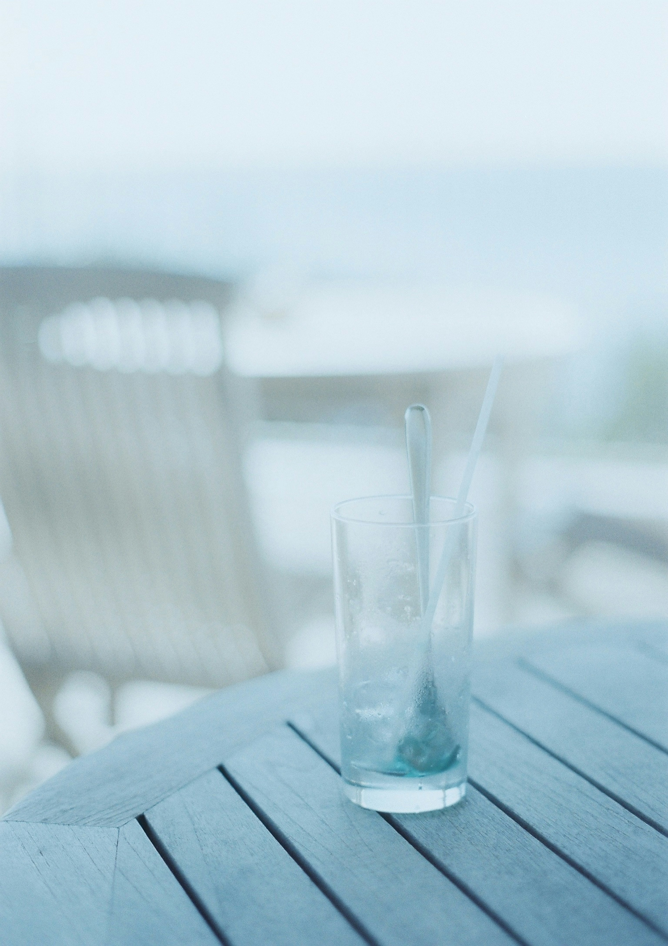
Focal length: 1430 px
Of the white straw and point 188,748, the camera is farther from point 188,748.
From the clear drinking glass at 402,652 to the glass base at 404,797 it is 7.0 cm.
The camera is separated from the clear drinking glass by 64.9 cm.
Relative to the camera, the glass base sits at a depth of 66.0 cm.
